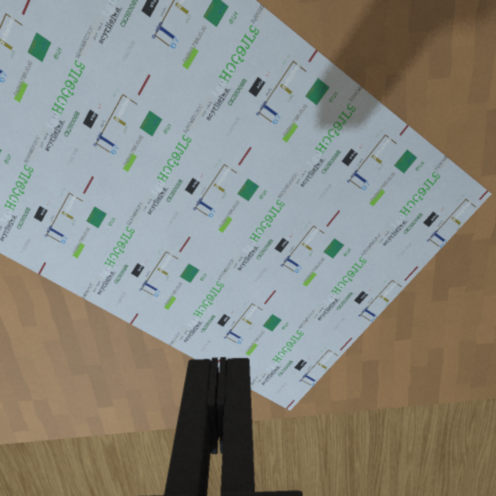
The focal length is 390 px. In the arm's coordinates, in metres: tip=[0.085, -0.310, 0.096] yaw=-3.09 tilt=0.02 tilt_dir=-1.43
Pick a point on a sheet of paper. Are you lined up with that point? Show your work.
Sheet of paper: pixel (213, 180)
Where the gripper would land: (228, 263)
Gap right in the image ≈ -0.007 m
Gap up in the image ≈ 0.054 m
Image right, in the arm's axes = (cos(yaw), sin(yaw)) = (cos(-3.09), sin(-3.09)) = (-0.999, -0.052)
Image up, in the arm's axes = (-sin(yaw), cos(yaw)) = (0.052, -0.999)
Move = gap right × image right + gap up × image up = -0.007 × (-0.999, -0.052) + 0.054 × (0.052, -0.999) = (0.010, -0.054) m
New position = tip + move = (0.085, -0.310) + (0.010, -0.054) = (0.095, -0.364) m
Distance to move = √(0.010² + (-0.054)²) = 0.055 m
Lined up (within 0.02 m)? 0.055 ≥ 0.02, so no
